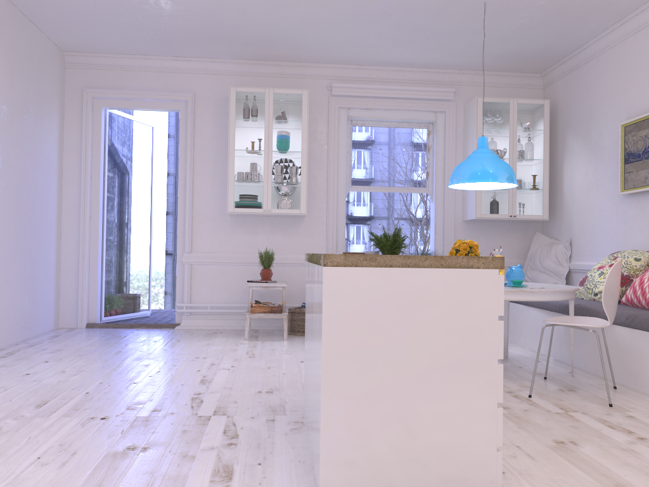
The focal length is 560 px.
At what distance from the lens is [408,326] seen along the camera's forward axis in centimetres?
198

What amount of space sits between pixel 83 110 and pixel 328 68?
8.79 feet

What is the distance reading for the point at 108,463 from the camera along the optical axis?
7.27 ft

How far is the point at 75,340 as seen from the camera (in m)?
5.16

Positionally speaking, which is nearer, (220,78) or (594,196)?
(594,196)

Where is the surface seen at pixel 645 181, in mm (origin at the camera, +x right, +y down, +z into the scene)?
(2621, -505, 4589)

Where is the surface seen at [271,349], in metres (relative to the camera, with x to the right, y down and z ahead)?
(-0.46, 0.92, 4.86)

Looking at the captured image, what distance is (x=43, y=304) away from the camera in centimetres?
557

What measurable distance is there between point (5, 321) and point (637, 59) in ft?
19.2

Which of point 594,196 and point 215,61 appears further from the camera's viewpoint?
point 215,61

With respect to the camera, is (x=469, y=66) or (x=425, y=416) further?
(x=469, y=66)

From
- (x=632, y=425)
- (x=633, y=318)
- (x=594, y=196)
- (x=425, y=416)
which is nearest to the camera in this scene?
(x=425, y=416)

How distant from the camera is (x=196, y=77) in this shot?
6148 millimetres

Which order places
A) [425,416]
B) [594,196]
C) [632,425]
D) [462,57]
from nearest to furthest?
[425,416] < [632,425] < [594,196] < [462,57]

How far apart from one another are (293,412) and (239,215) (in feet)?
11.5

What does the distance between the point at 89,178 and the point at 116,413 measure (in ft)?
12.4

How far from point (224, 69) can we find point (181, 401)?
4.12 meters

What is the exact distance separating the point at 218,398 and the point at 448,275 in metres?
1.79

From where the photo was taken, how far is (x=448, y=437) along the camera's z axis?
1990 mm

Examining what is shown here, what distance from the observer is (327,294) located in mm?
1959

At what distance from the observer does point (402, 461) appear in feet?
6.48

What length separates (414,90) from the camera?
6.28m

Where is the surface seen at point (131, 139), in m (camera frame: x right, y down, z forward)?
(-2.30, -1.24, 6.71)
